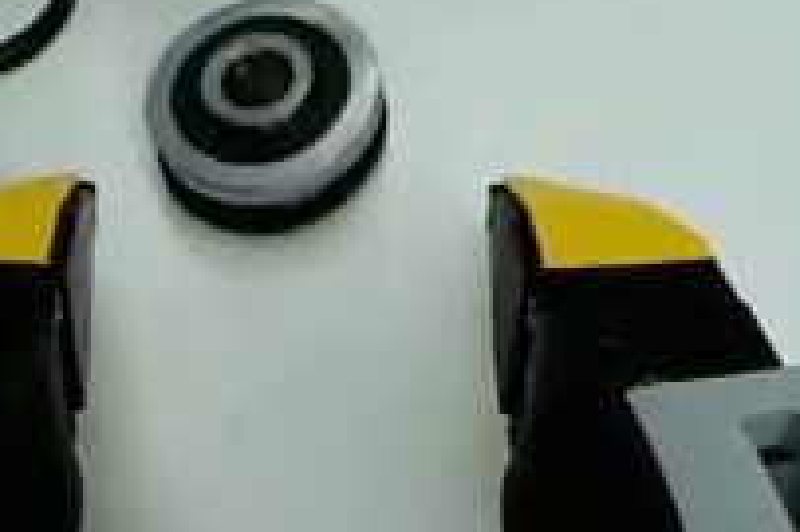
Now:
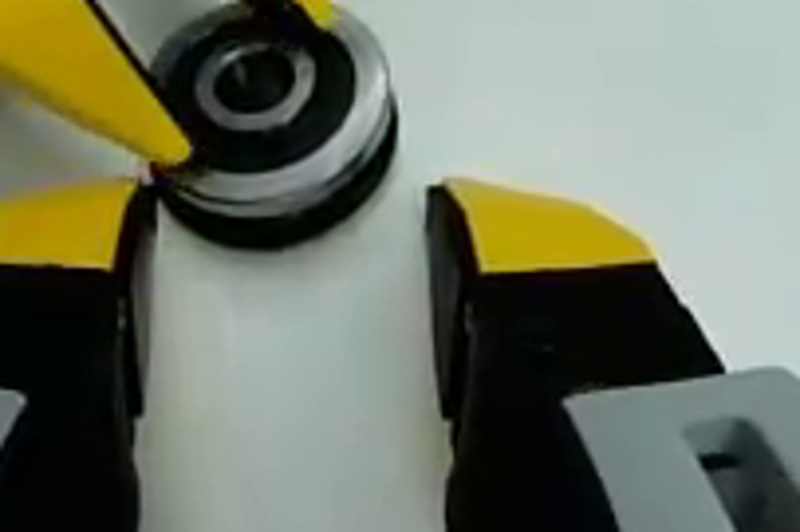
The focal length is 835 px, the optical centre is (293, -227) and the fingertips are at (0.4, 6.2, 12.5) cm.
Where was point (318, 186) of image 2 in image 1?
[316, 177]
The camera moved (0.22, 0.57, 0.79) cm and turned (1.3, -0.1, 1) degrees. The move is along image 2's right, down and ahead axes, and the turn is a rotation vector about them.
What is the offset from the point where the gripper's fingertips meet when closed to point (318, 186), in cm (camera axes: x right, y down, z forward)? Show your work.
In image 1: (316, 177)
Lens distortion: too large to triangulate
Depth by eye: about 11.5 cm
Right of the camera: about 0.4 cm
Down from the camera: about 6.2 cm
From the fingertips = (right, down, depth) - fingertips = (0.4, 6.2, 11.5) - (0.4, 6.2, 12.5) = (0.0, 0.0, -1.0) cm
If I closed now, would that point be between the fingertips? yes
